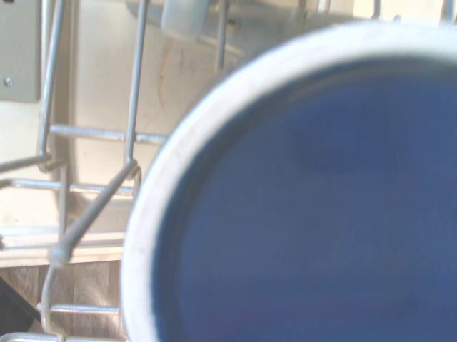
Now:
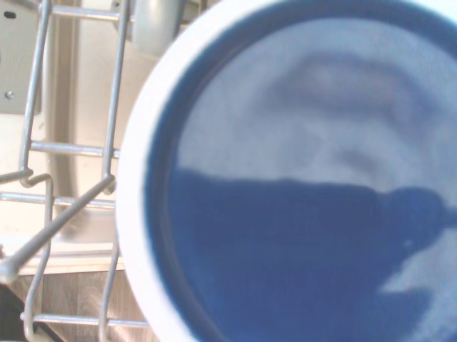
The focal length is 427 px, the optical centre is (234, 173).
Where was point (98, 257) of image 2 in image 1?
[96, 247]
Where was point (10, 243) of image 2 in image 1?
[10, 234]
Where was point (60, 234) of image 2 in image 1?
[60, 223]
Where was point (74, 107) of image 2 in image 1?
[74, 94]
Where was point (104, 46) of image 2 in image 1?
[105, 32]
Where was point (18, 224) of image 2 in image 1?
[18, 214]
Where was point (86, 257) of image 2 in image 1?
[87, 247]
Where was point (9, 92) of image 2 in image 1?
[8, 79]
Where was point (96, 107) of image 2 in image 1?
[97, 95]
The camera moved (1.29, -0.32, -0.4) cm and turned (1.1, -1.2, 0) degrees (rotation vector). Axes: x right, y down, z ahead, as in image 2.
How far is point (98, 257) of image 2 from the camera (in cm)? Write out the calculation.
In image 1: (96, 247)
Lens distortion: small
With the camera's turn undone = (96, 247) rotated by (-1.1, 1.2, 0) degrees = (105, 255)
Shift in x = 105 - 98 = 7 px, too small to triangulate
Depth: about 46.1 cm
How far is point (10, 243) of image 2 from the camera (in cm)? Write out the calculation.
In image 1: (10, 234)
Lens distortion: small
With the camera's turn undone = (10, 234) rotated by (-1.1, 1.2, 0) degrees = (21, 242)
Shift in x = 21 - 10 = 11 px
Pixels from centre = 21 - 234 = -213 px
Depth = (focal length * move right - pixels from centre * move ahead) / shift = (427 * 1.29 - (-213) * (-0.4)) / 11 = (550.83 - 85.2) / 11 = 465.63 / 11 = 42.3 cm
